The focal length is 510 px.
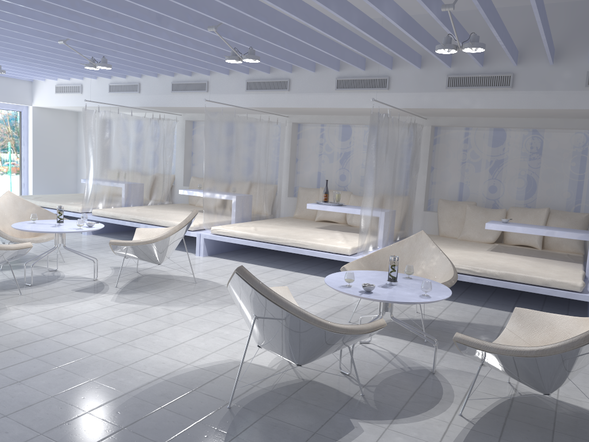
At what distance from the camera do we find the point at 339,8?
4.00 m

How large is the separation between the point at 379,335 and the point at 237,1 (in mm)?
2832

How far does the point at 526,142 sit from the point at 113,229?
6118mm

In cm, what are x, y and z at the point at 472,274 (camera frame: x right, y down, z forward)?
(171, 51, 490)

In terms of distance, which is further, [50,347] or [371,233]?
[371,233]

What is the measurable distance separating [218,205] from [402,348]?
146 inches

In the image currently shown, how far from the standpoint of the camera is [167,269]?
18.8ft

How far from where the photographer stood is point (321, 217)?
7622 millimetres

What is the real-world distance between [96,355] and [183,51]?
398 centimetres

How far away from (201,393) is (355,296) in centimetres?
104

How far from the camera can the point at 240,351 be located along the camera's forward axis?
346 cm

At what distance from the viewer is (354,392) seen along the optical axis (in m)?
2.94

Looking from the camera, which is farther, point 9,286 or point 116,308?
point 9,286

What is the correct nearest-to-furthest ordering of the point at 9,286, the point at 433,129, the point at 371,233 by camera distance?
the point at 9,286 < the point at 371,233 < the point at 433,129

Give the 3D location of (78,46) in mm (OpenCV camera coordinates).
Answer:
(-2530, -2038, 5975)

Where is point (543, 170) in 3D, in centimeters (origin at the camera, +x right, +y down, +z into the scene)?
(319, -64, 652)

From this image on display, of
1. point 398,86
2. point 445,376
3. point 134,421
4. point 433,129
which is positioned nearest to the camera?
point 134,421

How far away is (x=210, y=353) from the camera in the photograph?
3.40m

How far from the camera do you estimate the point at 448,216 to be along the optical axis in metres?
6.84

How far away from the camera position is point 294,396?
2850mm

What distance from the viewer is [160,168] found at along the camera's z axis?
28.9 ft

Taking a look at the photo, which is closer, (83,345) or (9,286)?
(83,345)

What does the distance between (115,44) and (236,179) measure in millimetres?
2254
